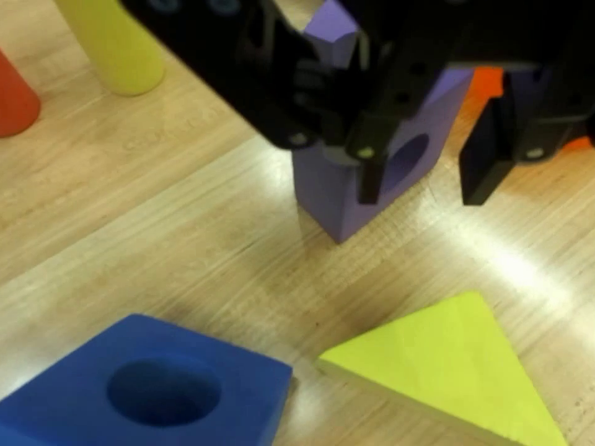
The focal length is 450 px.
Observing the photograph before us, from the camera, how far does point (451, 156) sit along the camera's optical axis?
1.068ft

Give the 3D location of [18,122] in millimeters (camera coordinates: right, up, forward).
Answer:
(-205, 74, 351)

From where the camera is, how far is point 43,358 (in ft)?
0.91

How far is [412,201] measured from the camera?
31.2cm

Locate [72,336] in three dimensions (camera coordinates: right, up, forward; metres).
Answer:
(-0.136, -0.069, 0.285)

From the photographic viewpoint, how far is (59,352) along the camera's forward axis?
0.28 metres

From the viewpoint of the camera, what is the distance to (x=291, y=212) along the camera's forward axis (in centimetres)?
31.5

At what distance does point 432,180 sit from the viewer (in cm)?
31.9

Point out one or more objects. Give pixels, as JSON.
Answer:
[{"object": "triangle", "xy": [449, 366]}, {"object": "block", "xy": [76, 396]}]

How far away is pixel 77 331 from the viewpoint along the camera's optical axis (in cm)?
28.7

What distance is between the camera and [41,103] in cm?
36.8
